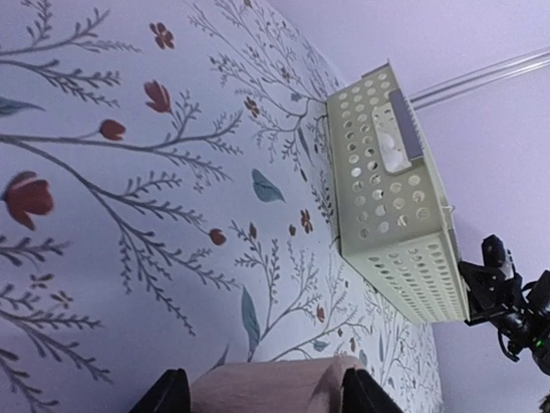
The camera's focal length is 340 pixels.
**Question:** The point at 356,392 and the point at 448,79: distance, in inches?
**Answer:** 28.9 inches

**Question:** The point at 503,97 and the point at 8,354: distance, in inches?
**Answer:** 32.6 inches

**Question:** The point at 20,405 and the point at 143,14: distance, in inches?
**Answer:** 6.4 inches

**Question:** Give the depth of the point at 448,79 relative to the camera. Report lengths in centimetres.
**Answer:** 63.9 centimetres

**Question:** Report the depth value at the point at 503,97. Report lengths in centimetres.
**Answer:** 60.6 centimetres

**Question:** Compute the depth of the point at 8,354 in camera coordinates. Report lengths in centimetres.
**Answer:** 6.0 centimetres

